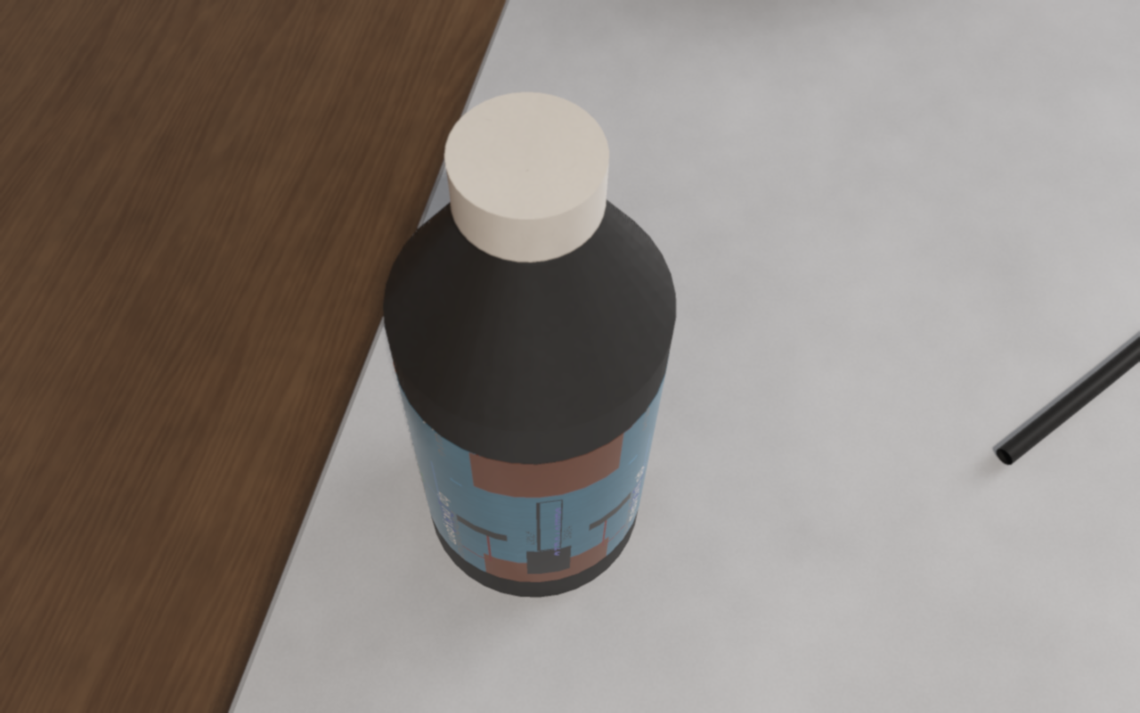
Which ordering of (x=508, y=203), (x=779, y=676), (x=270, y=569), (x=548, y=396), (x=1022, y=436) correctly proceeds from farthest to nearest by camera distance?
(x=270, y=569) > (x=1022, y=436) > (x=779, y=676) > (x=548, y=396) > (x=508, y=203)

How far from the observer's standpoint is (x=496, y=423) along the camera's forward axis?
223mm

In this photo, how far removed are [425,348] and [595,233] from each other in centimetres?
4.3

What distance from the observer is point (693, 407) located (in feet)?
1.162

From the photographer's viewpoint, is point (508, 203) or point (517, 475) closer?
point (508, 203)

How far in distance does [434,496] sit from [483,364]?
0.265ft

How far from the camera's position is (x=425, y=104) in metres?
1.224

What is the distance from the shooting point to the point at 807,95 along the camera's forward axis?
0.424m

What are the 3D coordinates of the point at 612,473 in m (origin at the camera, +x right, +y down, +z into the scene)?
(0.010, 0.028, 0.259)

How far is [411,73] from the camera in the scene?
1.247 m

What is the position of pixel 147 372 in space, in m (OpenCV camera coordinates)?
(-0.409, 0.016, 1.045)

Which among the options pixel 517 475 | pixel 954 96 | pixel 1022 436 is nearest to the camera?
pixel 517 475

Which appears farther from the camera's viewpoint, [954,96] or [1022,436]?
[954,96]

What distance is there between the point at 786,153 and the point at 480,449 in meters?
0.223

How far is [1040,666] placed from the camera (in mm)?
314

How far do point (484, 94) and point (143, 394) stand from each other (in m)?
0.732

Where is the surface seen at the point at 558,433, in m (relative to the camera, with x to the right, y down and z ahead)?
(-0.002, 0.016, 0.226)

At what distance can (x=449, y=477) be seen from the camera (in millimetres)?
260

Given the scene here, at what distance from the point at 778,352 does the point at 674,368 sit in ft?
0.119

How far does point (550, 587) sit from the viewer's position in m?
0.315

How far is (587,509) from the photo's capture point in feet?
0.883

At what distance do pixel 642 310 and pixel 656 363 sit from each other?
13 mm

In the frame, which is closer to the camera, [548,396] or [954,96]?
[548,396]
